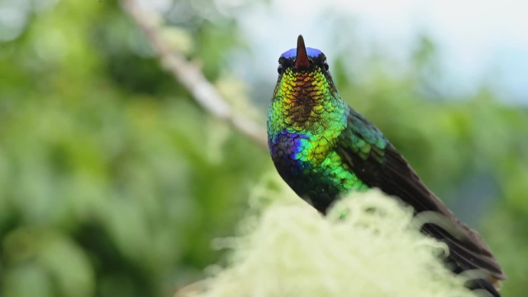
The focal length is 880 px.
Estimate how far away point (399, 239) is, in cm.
20.8
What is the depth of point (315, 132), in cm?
24.5
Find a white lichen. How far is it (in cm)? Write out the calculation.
Location: (333, 253)
Endpoints: (218, 244), (448, 251)
Span in pixels = sqrt((448 - 218)^2 + (251 - 244)^2) = 230 px
Physical span: about 5.2 cm
Depth = focal length * physical span / span in pixels = 880 * 5.2 / 230 = 19.9 cm
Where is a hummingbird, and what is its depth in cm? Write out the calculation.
Location: (356, 158)
Endpoints: (275, 88), (499, 287)
Span in pixels = sqrt((499 - 275)^2 + (287 - 88)^2) = 300 px
Physical span: about 8.4 cm
Depth = focal length * physical span / span in pixels = 880 * 8.4 / 300 = 24.6 cm
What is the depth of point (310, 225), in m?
0.200
